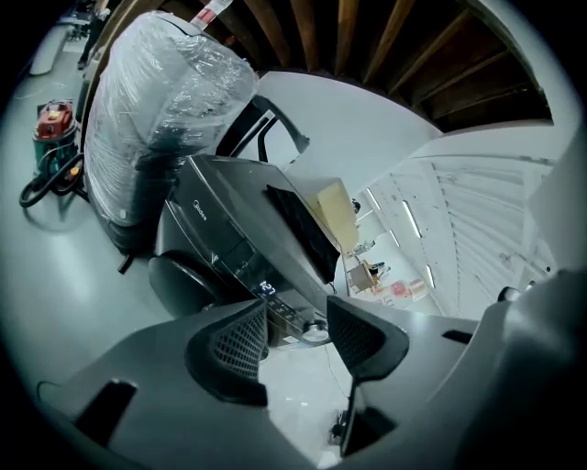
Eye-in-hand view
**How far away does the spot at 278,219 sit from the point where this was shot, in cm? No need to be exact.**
approximately 36 cm

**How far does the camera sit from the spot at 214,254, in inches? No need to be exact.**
approximately 11 in

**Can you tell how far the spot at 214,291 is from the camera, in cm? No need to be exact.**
approximately 31 cm

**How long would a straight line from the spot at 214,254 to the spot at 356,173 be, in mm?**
approximately 1530 mm

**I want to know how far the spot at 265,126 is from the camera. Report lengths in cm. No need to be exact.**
approximately 84 cm

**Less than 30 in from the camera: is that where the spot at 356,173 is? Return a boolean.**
false

